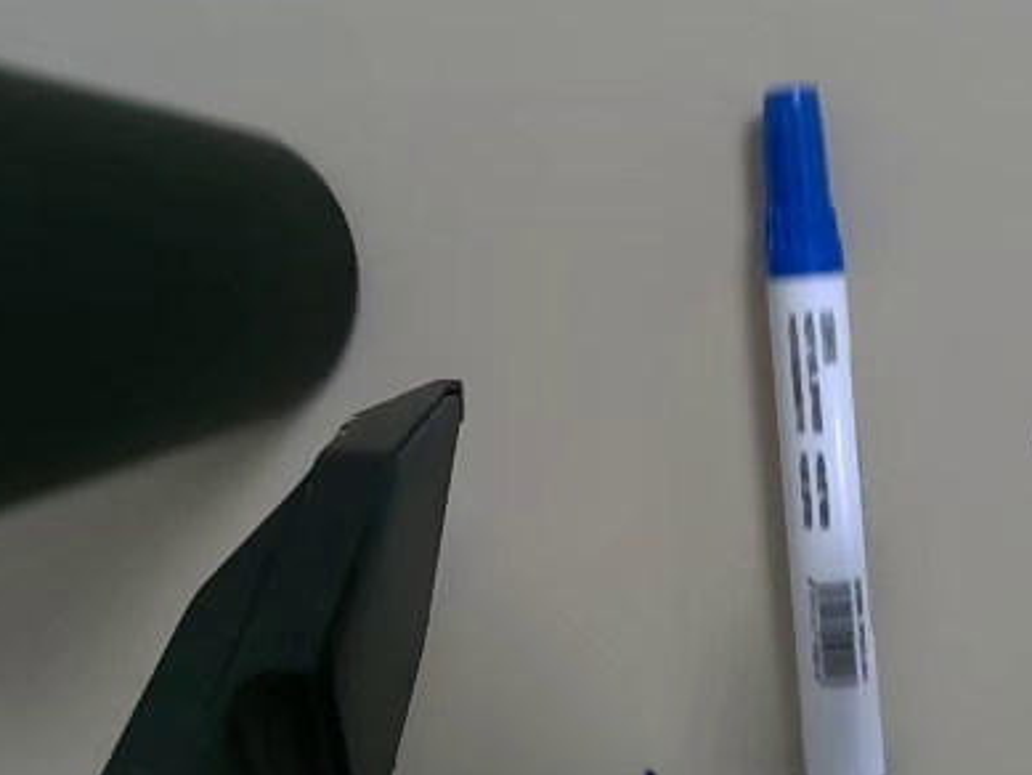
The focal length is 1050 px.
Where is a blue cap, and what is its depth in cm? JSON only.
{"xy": [802, 232], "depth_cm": 18.4}
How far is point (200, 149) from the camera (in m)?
0.176
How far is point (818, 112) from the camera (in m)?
0.185
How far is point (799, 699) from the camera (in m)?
0.199
